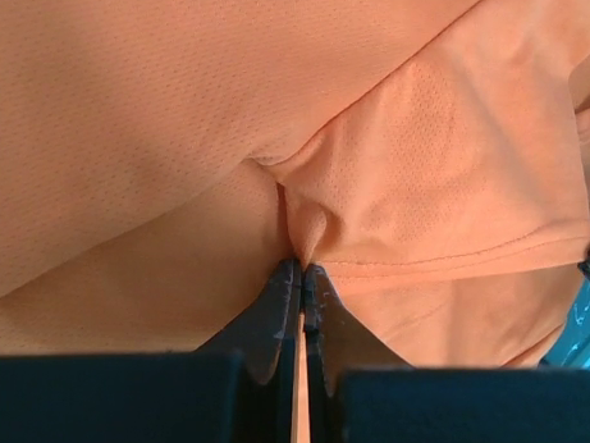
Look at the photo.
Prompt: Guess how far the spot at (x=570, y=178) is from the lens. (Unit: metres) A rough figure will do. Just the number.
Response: 0.19

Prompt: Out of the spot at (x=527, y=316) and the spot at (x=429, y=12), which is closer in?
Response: spot at (x=429, y=12)

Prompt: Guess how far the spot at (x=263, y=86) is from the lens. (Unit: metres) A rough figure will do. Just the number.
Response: 0.11

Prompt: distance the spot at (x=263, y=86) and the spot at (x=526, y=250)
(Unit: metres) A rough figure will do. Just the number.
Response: 0.13

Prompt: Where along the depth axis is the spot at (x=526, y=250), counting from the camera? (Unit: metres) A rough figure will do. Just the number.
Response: 0.19

